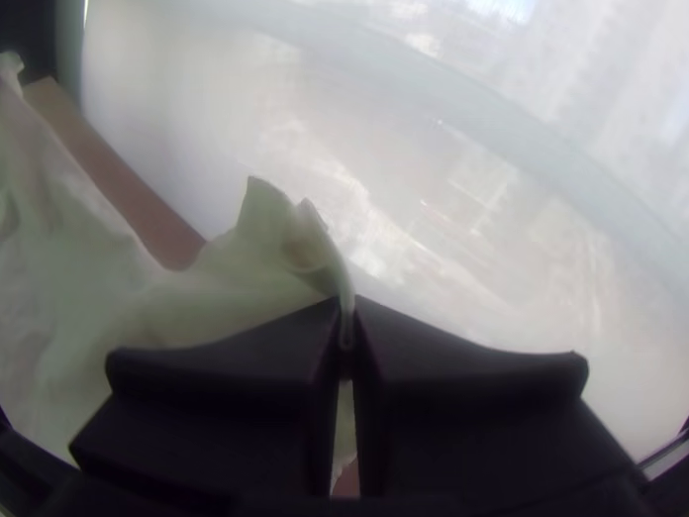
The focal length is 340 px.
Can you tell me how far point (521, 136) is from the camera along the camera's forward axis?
330mm

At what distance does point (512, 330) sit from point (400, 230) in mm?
230

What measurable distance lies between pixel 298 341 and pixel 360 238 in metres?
0.471

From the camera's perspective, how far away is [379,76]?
1.251ft

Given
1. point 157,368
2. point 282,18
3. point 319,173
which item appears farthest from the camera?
point 319,173

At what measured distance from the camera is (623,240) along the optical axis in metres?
0.308

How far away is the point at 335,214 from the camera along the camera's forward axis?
53.4 centimetres

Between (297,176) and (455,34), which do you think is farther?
(297,176)

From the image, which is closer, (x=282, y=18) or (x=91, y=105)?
(x=282, y=18)

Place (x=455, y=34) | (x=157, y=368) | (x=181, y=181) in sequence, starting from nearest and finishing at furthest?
1. (x=157, y=368)
2. (x=455, y=34)
3. (x=181, y=181)

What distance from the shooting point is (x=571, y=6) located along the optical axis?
0.225m

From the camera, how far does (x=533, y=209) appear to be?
1.190 ft

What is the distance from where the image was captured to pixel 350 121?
438 millimetres

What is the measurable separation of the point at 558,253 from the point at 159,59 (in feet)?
2.641

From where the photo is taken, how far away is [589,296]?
36.5 centimetres

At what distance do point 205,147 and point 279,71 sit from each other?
0.253 metres

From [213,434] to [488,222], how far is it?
424 millimetres

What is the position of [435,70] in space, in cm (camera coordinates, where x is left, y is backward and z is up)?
(-10.7, -34.3, 21.6)

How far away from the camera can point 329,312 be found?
8.7 centimetres

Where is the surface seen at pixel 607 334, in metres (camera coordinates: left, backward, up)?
(-0.370, -0.370, -0.122)

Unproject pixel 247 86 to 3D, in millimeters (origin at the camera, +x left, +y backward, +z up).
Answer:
(162, -493, 279)

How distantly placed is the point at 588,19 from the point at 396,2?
0.231 metres

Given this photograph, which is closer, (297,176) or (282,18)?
(282,18)
